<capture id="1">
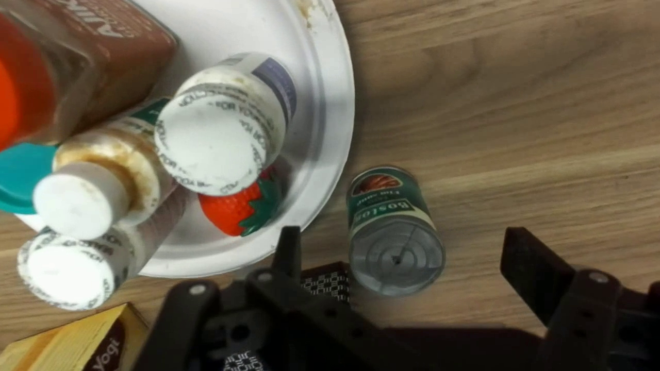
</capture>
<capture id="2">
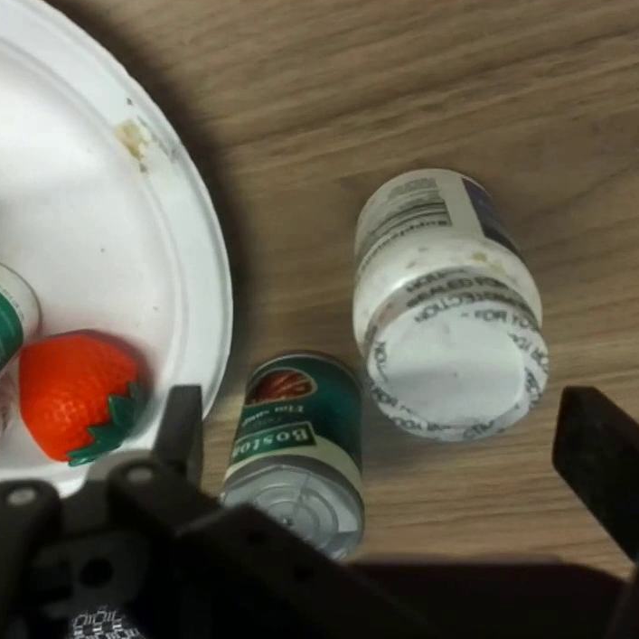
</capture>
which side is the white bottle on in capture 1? Left.
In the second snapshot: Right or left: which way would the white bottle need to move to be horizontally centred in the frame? Left.
